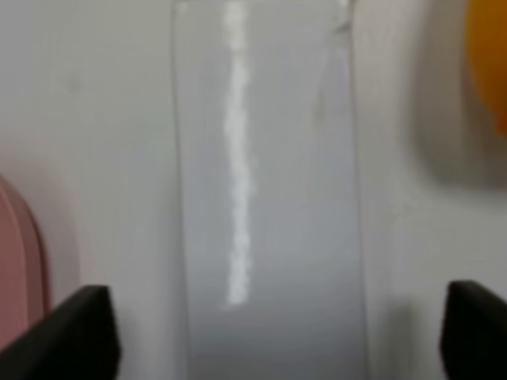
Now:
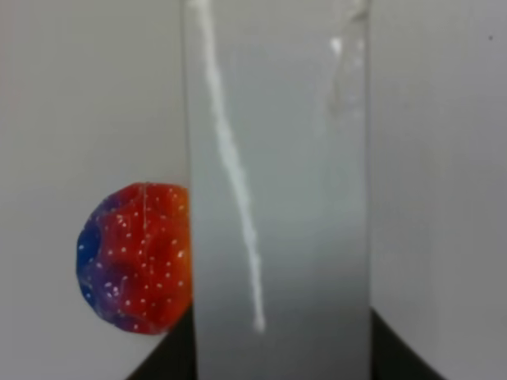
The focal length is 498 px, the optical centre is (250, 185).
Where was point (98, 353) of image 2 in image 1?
out of view
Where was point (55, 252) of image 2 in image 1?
out of view
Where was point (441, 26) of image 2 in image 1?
out of view
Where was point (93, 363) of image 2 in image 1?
out of view
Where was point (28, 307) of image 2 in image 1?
out of view
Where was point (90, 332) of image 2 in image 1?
out of view
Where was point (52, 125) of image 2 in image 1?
out of view
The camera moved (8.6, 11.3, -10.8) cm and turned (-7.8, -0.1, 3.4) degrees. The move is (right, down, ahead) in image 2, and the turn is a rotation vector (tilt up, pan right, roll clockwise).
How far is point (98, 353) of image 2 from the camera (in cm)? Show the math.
In image 1: out of view, so can't triangulate
Depth ≈ 27.3 cm
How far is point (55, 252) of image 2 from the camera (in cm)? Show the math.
In image 1: out of view, so can't triangulate
Depth ≈ 27.7 cm
